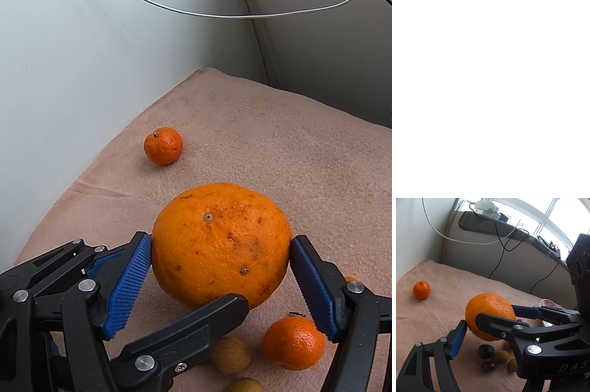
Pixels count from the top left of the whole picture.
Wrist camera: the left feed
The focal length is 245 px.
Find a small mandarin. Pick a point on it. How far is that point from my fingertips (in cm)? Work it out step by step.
Where the fingertips would meet: at (220, 241), depth ≈ 12.9 cm
Small mandarin: at (163, 145), depth ≈ 23.7 cm
Ahead = object depth − fingertip depth = 23.7 − 12.9 = 10.8 cm
Right of the fingertips ≈ -5.6 cm
Down from the fingertips ≈ -6.5 cm
Total distance = √(ahead² + right² + down²) = √(10.8² + (-5.6)² + (-6.5)²) = 13.8 cm
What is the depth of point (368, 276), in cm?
13.2
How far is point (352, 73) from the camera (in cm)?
30.5
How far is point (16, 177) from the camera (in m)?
0.215
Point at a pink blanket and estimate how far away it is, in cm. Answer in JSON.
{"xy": [356, 162], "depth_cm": 18.1}
